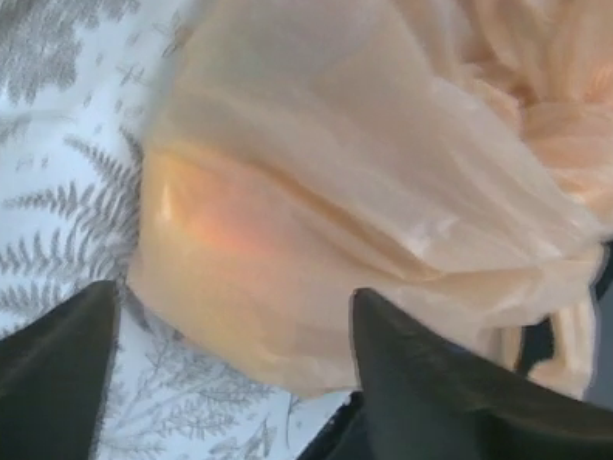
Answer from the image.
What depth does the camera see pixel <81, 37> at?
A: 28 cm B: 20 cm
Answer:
A
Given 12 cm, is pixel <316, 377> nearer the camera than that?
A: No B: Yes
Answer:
A
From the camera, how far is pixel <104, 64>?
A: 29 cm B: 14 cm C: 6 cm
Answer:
A
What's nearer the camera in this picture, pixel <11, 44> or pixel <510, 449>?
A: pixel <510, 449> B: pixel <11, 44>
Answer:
A
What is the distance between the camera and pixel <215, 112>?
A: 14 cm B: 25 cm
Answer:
B
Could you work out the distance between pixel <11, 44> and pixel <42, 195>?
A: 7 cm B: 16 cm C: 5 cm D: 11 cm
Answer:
A
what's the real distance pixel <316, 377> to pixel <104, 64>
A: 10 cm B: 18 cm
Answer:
B
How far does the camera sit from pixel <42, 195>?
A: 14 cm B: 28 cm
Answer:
B
